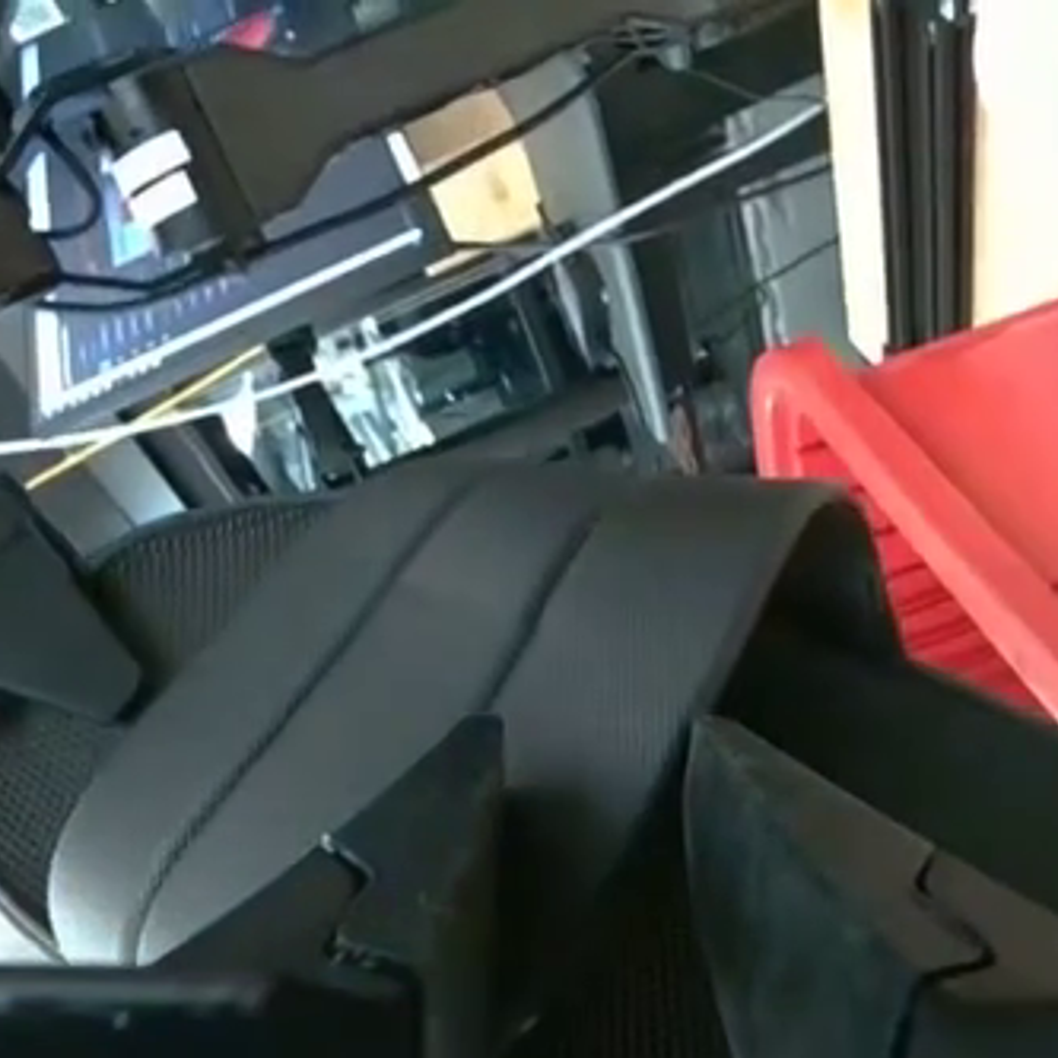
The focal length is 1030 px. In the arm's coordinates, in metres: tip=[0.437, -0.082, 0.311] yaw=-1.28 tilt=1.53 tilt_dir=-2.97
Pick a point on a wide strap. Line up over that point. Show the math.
Wide strap: pixel (525, 640)
Going straight down, the gripper lands at: (596, 761)
Offset right in the picture ≈ -0.011 m
Offset up in the picture ≈ -0.016 m (measured parallel to the ground, though from here the point appears above the landing spot)
Picture right, in the arm's axes = (cos(yaw), sin(yaw)) = (cos(-1.28), sin(-1.28)) = (0.287, -0.958)
Picture up, in the arm's axes = (-sin(yaw), cos(yaw)) = (0.958, 0.287)
Move = offset right * picture right + offset up * picture up = -0.011 * (0.287, -0.958) + (-0.016) * (0.958, 0.287) = (-0.018, 0.006) m
New position = tip + move = (0.437, -0.082) + (-0.018, 0.006) = (0.419, -0.076) m
Distance to move = sqrt((-0.018)^2 + 0.006^2) = 0.019 m
Lined up before moving (within 0.02 m)? 0.019 < 0.02, so yes
